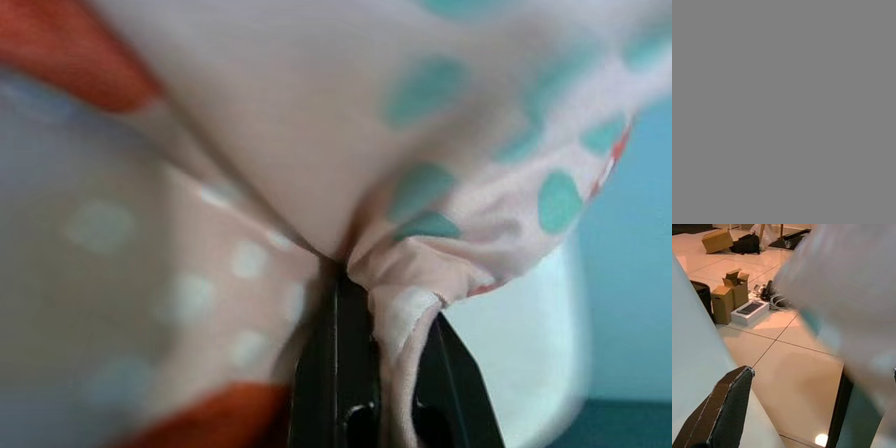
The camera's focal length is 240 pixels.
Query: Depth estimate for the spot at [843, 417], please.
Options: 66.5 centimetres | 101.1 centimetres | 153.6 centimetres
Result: 66.5 centimetres
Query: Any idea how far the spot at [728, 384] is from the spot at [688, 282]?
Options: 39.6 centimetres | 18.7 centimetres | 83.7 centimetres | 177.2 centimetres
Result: 39.6 centimetres
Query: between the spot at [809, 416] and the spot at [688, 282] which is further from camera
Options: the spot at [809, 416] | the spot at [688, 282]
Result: the spot at [809, 416]
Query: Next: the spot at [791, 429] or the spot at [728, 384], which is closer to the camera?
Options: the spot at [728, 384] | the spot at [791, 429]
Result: the spot at [728, 384]
